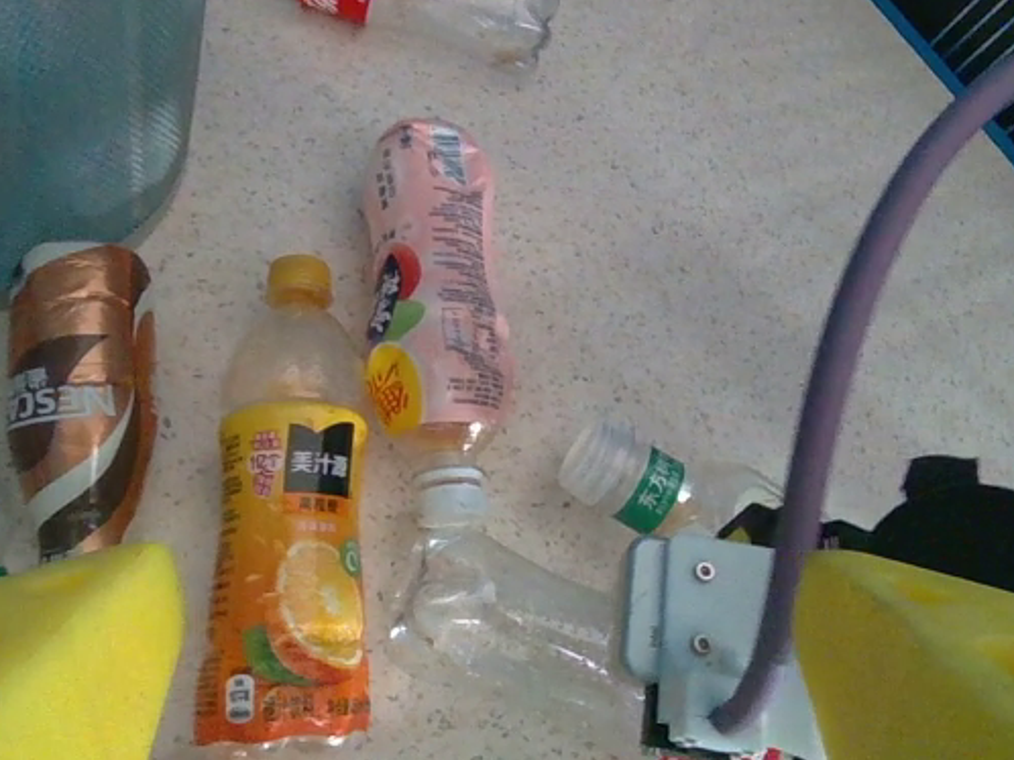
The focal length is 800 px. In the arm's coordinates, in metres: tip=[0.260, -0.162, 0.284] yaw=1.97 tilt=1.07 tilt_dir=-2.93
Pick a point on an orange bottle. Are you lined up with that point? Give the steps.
Orange bottle: at (296, 524)
Spot straight below the gripper: (284, 726)
Gap right in the picture ≈ -0.004 m
Gap up in the picture ≈ 0.068 m
Picture right, in the arm's axes = (cos(yaw), sin(yaw)) = (cos(1.97), sin(1.97)) = (-0.389, 0.921)
Picture up, in the arm's axes = (-sin(yaw), cos(yaw)) = (-0.921, -0.389)
Move = gap right × picture right + gap up × picture up = -0.004 × (-0.389, 0.921) + 0.068 × (-0.921, -0.389) = (-0.061, -0.030) m
Target = tip + move = (0.260, -0.162) + (-0.061, -0.030) = (0.199, -0.192) m
Distance to move = √((-0.061)² + (-0.030)²) = 0.068 m
Lined up (within 0.02 m)? 0.068 ≥ 0.02, so no
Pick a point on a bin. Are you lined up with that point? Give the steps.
Bin: at (9, 78)
Spot straight below the gripper: (284, 726)
Gap right in the picture ≈ -0.122 m
Gap up in the picture ≈ 0.175 m
Picture right, in the arm's axes = (cos(yaw), sin(yaw)) = (cos(1.97), sin(1.97)) = (-0.389, 0.921)
Picture up, in the arm's axes = (-sin(yaw), cos(yaw)) = (-0.921, -0.389)
Move = gap right × picture right + gap up × picture up = -0.122 × (-0.389, 0.921) + 0.175 × (-0.921, -0.389) = (-0.114, -0.180) m
Target = tip + move = (0.260, -0.162) + (-0.114, -0.180) = (0.146, -0.342) m
Distance to move = √((-0.114)² + (-0.180)²) = 0.213 m
Lined up (within 0.02 m)? 0.213 ≥ 0.02, so no
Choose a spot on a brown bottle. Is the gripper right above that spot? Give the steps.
Brown bottle: at (78, 392)
Spot straight below the gripper: (284, 726)
Gap right in the picture ≈ -0.092 m
Gap up in the picture ≈ 0.109 m
Picture right, in the arm's axes = (cos(yaw), sin(yaw)) = (cos(1.97), sin(1.97)) = (-0.389, 0.921)
Picture up, in the arm's axes = (-sin(yaw), cos(yaw)) = (-0.921, -0.389)
Move = gap right × picture right + gap up × picture up = -0.092 × (-0.389, 0.921) + 0.109 × (-0.921, -0.389) = (-0.065, -0.127) m
Target = tip + move = (0.260, -0.162) + (-0.065, -0.127) = (0.195, -0.289) m
Distance to move = √((-0.065)² + (-0.127)²) = 0.143 m
Lined up (within 0.02 m)? 0.143 ≥ 0.02, so no
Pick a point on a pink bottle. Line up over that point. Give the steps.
Pink bottle: at (438, 290)
Spot straight below the gripper: (284, 726)
Gap right in the picture ≈ 0.046 m
Gap up in the picture ≈ 0.178 m
Picture right, in the arm's axes = (cos(yaw), sin(yaw)) = (cos(1.97), sin(1.97)) = (-0.389, 0.921)
Picture up, in the arm's axes = (-sin(yaw), cos(yaw)) = (-0.921, -0.389)
Move = gap right × picture right + gap up × picture up = 0.046 × (-0.389, 0.921) + 0.178 × (-0.921, -0.389) = (-0.182, -0.027) m
Target = tip + move = (0.260, -0.162) + (-0.182, -0.027) = (0.078, -0.189) m
Distance to move = √((-0.182)² + (-0.027)²) = 0.184 m
Lined up before the move (within 0.02 m)? 0.184 ≥ 0.02, so no
